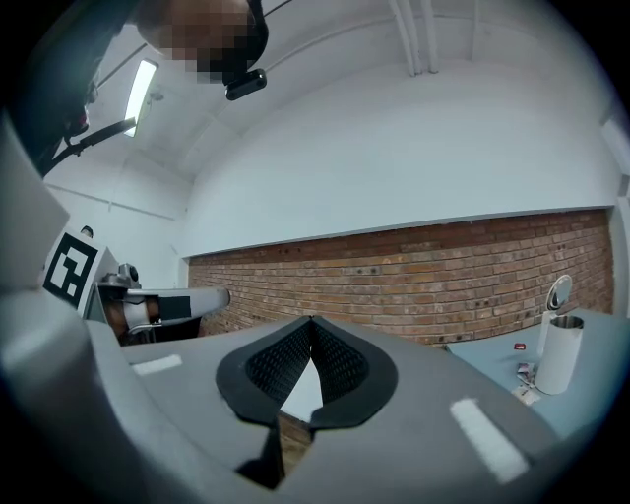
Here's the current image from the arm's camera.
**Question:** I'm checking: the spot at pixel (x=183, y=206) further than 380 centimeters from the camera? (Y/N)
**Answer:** N

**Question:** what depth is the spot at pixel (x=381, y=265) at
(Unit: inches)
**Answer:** ~32.4 inches

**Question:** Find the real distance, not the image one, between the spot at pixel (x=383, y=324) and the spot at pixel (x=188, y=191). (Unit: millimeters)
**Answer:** ~3715 millimeters

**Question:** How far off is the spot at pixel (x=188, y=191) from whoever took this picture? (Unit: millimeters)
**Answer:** ~2384 millimeters

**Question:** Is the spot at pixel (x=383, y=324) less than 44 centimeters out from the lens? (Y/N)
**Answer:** N

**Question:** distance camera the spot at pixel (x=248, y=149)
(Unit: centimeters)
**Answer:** ~149.7 centimeters

